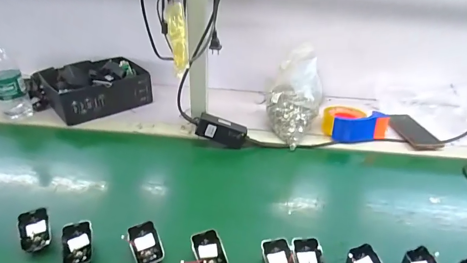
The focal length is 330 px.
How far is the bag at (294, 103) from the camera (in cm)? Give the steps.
Opposite edges: (314, 50), (277, 136)
Real size ≈ 22.5 cm
Apparent size = √((314 - 277)² + (136 - 50)²) = 94 px
Distance from the camera = focal length · real size / apparent size = 330 · 22.5 / 94 = 79.0 cm
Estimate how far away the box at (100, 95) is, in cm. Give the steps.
Opposite edges: (46, 100), (148, 72)
Real size ≈ 29.5 cm
Apparent size = √((148 - 46)² + (100 - 72)²) = 106 px
Distance from the camera = focal length · real size / apparent size = 330 · 29.5 / 106 = 91.8 cm
